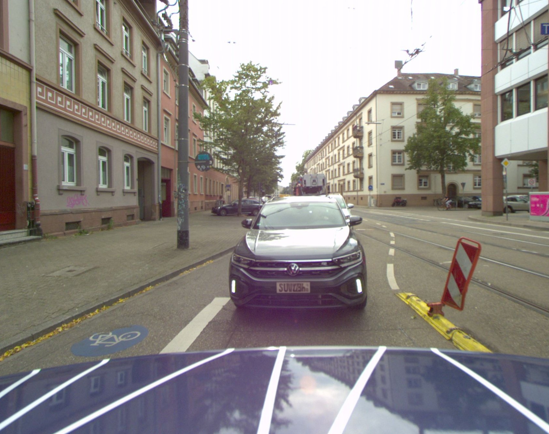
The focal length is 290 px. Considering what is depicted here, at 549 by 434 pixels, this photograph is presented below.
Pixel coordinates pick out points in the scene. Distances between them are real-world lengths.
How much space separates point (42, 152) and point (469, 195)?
144ft

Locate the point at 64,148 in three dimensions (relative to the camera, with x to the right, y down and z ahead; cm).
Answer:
(-771, -255, 1099)

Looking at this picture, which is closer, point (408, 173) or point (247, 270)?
point (247, 270)

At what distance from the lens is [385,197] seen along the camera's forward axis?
38176 mm

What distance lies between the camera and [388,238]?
10.9 metres

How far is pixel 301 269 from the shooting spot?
351 centimetres

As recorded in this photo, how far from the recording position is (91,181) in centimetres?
1182

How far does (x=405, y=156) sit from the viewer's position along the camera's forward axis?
37758mm

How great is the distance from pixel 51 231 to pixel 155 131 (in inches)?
397

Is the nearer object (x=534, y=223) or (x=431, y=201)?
(x=534, y=223)

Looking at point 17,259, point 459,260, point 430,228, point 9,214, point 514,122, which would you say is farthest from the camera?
point 514,122

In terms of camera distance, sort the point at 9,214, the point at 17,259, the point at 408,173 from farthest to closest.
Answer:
1. the point at 408,173
2. the point at 9,214
3. the point at 17,259

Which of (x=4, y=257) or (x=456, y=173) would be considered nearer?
(x=4, y=257)

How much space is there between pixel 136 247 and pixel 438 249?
9.30 meters

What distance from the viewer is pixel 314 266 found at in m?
3.39

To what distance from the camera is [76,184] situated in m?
11.1

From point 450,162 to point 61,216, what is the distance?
119ft

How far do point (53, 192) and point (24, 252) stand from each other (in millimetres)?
2581

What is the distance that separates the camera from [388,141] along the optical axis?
123 feet

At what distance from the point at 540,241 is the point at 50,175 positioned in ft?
54.7

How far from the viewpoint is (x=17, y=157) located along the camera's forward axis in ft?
27.8

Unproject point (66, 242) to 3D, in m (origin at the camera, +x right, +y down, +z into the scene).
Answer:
(-6.72, 0.79, 9.87)

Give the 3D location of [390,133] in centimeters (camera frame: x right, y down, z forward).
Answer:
(1527, -1098, 3754)
